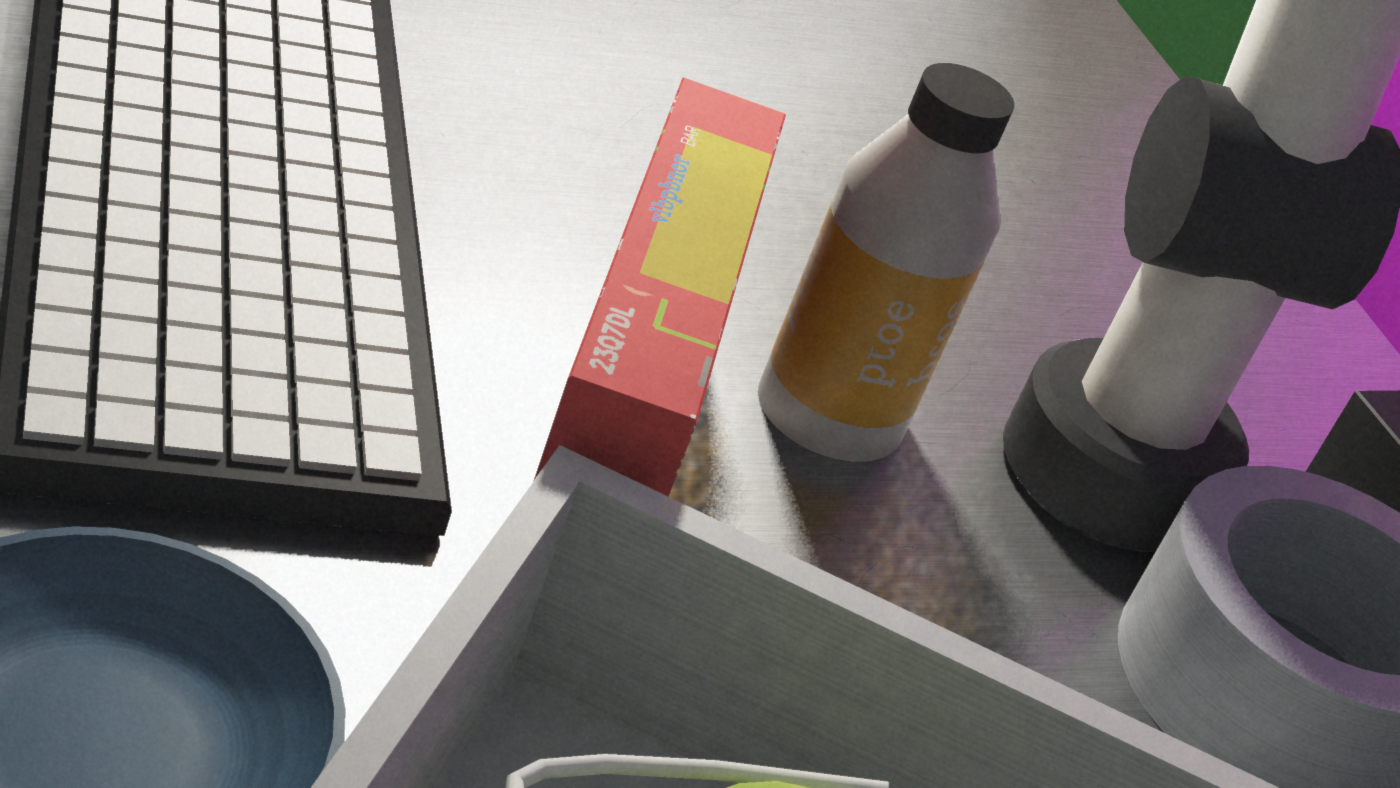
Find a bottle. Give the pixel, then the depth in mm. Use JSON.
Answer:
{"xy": [890, 271], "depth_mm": 691}

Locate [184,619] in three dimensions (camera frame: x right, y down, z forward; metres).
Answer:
(-0.135, 0.059, 0.583)

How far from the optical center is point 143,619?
0.582m

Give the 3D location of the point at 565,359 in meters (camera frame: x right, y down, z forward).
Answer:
(-0.044, -0.011, 0.734)

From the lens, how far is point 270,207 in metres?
0.722

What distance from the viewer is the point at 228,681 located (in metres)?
0.576

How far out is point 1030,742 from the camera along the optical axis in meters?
0.565

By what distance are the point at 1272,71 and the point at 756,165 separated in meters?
0.158

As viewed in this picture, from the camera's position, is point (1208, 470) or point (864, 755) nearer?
point (864, 755)

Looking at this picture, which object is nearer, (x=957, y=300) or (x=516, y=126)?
(x=957, y=300)

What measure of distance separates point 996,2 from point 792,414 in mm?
383

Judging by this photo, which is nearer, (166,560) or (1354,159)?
(166,560)

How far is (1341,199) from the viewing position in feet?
2.209

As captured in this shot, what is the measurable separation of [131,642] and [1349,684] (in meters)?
0.343

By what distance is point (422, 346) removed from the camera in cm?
69.4

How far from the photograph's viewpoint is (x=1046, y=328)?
2.746 ft

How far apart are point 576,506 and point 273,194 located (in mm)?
210

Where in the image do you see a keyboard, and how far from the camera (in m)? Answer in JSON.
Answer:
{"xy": [219, 268], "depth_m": 0.689}

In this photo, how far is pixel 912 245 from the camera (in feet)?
2.244
